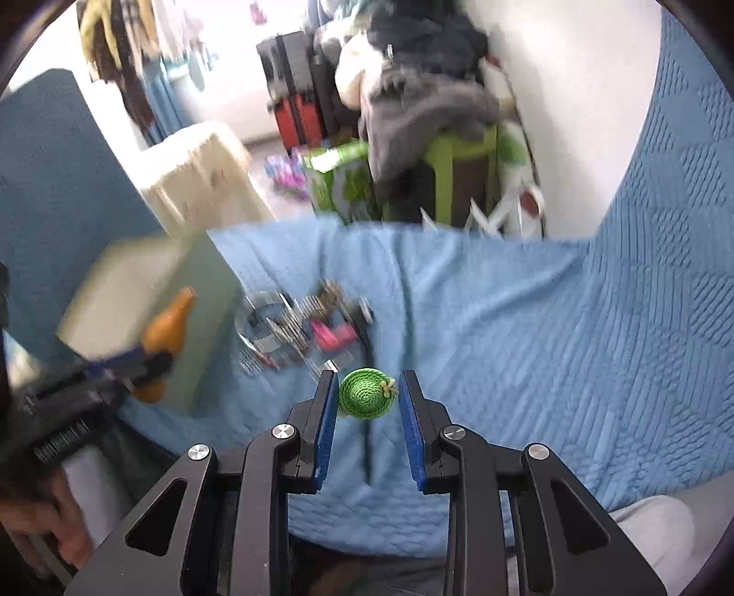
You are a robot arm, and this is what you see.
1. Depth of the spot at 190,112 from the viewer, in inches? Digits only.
62.7
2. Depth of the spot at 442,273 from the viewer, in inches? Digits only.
12.2
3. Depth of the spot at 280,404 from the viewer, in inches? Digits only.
9.5
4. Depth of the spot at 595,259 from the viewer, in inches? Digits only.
11.1
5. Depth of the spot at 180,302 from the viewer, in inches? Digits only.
6.4
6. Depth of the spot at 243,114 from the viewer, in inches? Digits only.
67.5
